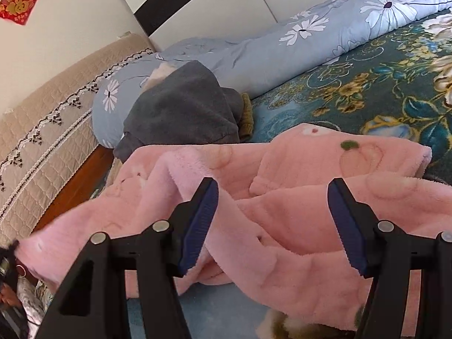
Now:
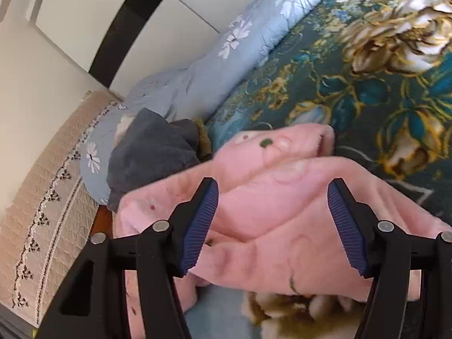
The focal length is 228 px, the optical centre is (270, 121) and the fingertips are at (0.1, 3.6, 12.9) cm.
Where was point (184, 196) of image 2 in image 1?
[218, 172]
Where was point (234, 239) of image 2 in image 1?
[282, 246]
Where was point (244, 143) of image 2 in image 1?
[315, 137]
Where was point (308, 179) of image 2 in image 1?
[409, 201]
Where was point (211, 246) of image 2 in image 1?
[264, 246]
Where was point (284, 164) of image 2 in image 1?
[377, 175]
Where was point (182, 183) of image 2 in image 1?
[222, 157]
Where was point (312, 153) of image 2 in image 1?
[412, 172]
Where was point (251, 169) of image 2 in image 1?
[323, 169]
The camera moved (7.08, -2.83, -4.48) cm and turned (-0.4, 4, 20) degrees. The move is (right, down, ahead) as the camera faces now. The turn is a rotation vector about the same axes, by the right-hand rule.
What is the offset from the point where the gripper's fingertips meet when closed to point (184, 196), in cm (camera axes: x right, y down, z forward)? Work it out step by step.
In image 1: (218, 172)
Lens distortion: too large to triangulate
Depth by eye ≈ 30.5 cm
Right of the camera ≈ -12.7 cm
Down from the camera ≈ 10.9 cm
Offset = (right, down, depth) − fingertips = (-12.7, 10.9, 30.5) − (0.1, 3.6, 12.9) = (-12.8, 7.3, 17.6) cm
Would the fingertips close on that exact spot? no
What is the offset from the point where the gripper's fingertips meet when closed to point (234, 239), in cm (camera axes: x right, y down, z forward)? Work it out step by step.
In image 1: (282, 246)
Lens distortion: too large to triangulate
Depth by eye ≈ 21.4 cm
Right of the camera ≈ -3.8 cm
Down from the camera ≈ 12.4 cm
Offset = (right, down, depth) − fingertips = (-3.8, 12.4, 21.4) − (0.1, 3.6, 12.9) = (-3.9, 8.8, 8.5) cm
Would the fingertips close on that exact spot? no
